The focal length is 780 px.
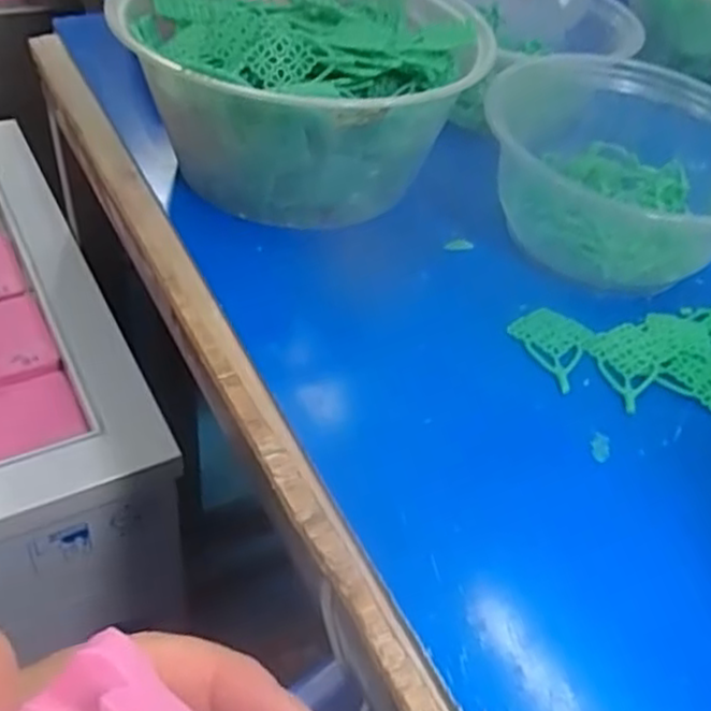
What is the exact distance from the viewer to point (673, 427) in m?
0.293

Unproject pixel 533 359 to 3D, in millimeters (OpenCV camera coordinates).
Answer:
(71, 1, 309)

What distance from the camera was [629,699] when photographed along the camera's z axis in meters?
0.221

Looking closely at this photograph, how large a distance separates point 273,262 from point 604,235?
0.481 ft

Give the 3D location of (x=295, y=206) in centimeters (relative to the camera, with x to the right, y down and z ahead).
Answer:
(-2.6, -6.5, 34.1)

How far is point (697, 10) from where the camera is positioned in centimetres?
46.4

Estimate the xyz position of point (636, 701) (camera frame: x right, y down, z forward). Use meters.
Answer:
(0.079, 0.098, 0.221)

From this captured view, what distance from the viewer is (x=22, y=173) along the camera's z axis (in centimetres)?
62.4

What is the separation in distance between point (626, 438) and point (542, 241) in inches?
4.21

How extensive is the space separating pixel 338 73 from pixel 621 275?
0.149 metres

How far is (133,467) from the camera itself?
440mm

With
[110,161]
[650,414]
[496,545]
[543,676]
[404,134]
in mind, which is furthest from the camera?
[110,161]

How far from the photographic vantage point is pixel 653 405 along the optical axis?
0.298 m

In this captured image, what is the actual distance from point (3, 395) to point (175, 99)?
0.866 feet

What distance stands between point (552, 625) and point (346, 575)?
0.064m

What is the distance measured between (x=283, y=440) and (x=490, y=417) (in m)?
0.080

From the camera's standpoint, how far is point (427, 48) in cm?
35.1

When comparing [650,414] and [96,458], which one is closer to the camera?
[650,414]

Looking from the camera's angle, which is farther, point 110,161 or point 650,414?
point 110,161

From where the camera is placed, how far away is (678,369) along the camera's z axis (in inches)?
12.13

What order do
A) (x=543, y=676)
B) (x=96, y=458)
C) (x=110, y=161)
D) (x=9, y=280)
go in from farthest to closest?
1. (x=9, y=280)
2. (x=96, y=458)
3. (x=110, y=161)
4. (x=543, y=676)

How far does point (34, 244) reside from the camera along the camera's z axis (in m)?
0.583

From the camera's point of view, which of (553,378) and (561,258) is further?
(561,258)
